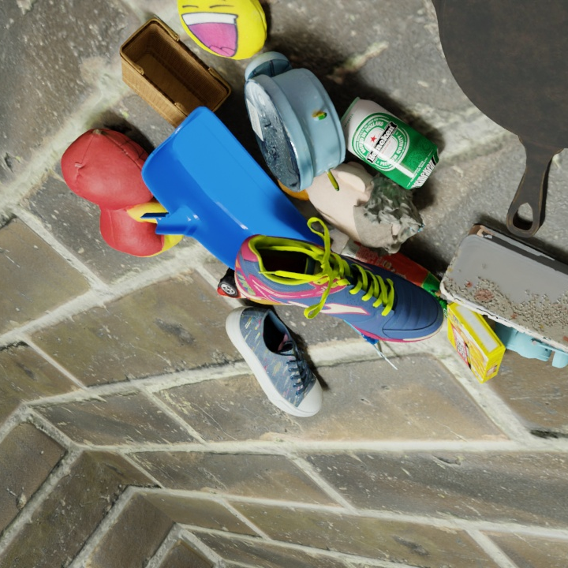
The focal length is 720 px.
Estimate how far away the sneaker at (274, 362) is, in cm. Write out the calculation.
Opposite edges: (241, 307), (312, 416)
Actual size parallel to the image plane ~ 21.0 cm
Size in pixels = sqrt((312 - 241)**2 + (416 - 307)**2) = 130 px
Distance = focal length * actual size / size in pixels = 720 * 21.0 / 130 = 116.3 cm
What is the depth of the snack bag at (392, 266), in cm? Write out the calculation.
Opposite edges: (342, 247), (446, 303)
Actual size parallel to the image plane ~ 14.2 cm
Size in pixels = sqrt((446 - 342)**2 + (303 - 247)**2) = 118 px
Distance = focal length * actual size / size in pixels = 720 * 14.2 / 118 = 86.6 cm
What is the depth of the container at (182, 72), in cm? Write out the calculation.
Opposite edges: (133, 33), (216, 110)
Actual size parallel to the image plane ~ 12.5 cm
Size in pixels = sqrt((216 - 133)**2 + (110 - 33)**2) = 113 px
Distance = focal length * actual size / size in pixels = 720 * 12.5 / 113 = 79.6 cm
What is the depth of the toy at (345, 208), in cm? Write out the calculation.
Opposite edges: (282, 187), (397, 251)
Actual size parallel to the image plane ~ 14.3 cm
Size in pixels = sqrt((397 - 282)**2 + (251 - 187)**2) = 132 px
Distance = focal length * actual size / size in pixels = 720 * 14.3 / 132 = 78.0 cm
